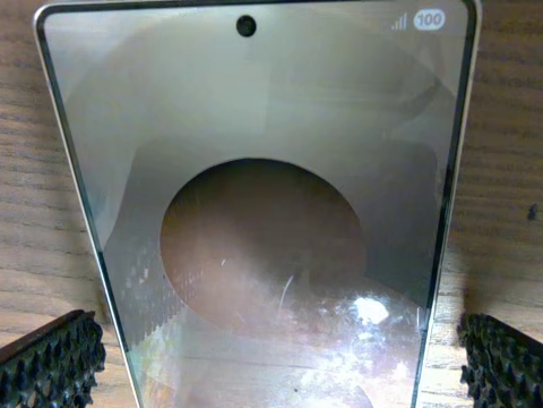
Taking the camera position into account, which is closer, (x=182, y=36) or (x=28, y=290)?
(x=182, y=36)

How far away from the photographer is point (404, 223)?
79mm

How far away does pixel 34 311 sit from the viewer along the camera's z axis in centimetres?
10.3

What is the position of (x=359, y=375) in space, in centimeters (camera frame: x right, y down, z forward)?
(2.4, 4.7, 9.8)

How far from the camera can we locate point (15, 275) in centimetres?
9.8

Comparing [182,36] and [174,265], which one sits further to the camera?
[174,265]

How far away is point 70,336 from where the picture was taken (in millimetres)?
83

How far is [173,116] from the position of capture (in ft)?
0.242

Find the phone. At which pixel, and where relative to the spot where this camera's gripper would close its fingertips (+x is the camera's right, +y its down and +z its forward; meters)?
(265,227), offset (-0.005, -0.029, -0.013)

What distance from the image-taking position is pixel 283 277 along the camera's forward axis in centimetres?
8.8

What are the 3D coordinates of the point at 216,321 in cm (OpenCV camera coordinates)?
(-1.4, 3.0, 9.5)

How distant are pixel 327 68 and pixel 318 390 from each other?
0.278ft

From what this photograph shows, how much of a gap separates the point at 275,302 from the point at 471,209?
0.166 feet

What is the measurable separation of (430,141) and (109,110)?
0.210 ft

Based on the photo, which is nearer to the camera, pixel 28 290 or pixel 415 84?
pixel 415 84

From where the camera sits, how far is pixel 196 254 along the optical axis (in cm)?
8.7

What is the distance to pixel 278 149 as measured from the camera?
0.075 m
